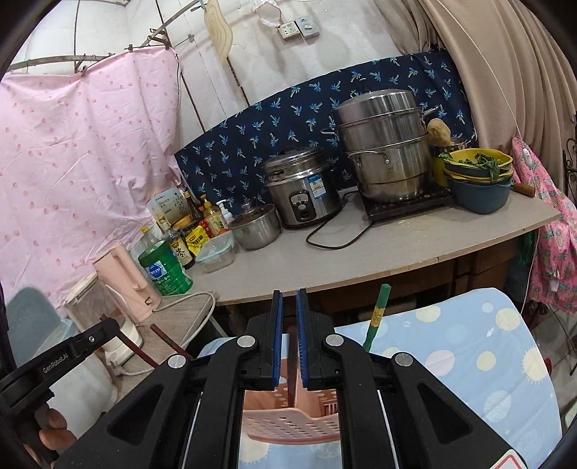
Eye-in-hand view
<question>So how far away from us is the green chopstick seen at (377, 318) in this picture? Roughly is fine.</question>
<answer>18 cm</answer>
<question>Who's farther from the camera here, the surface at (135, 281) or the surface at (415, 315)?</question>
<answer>the surface at (135, 281)</answer>
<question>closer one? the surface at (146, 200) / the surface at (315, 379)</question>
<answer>the surface at (315, 379)</answer>
